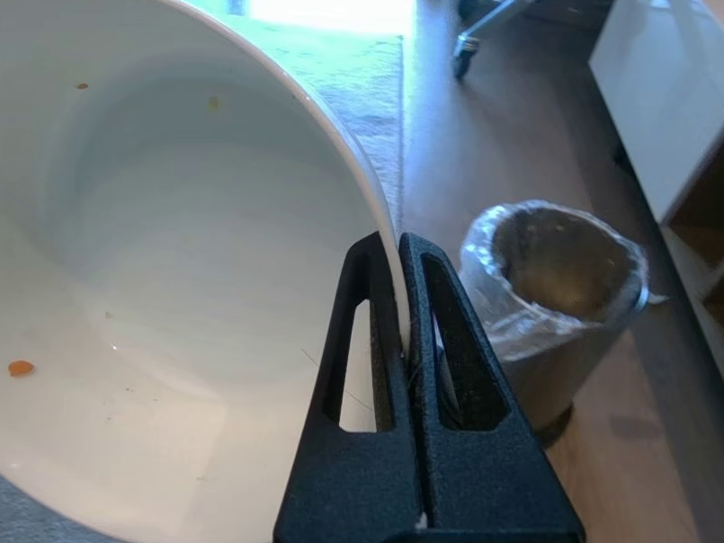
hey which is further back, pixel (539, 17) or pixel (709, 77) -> Pixel (539, 17).
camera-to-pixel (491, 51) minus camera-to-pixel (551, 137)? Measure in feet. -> Around 1 foot.
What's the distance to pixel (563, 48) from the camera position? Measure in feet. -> Around 6 feet.
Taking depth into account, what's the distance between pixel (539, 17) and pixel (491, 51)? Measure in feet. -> Around 1 foot.
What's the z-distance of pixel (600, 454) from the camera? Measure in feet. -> Around 3 feet.
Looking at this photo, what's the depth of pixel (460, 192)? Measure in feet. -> Around 4 feet.
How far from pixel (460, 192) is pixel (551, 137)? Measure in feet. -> Around 1 foot.
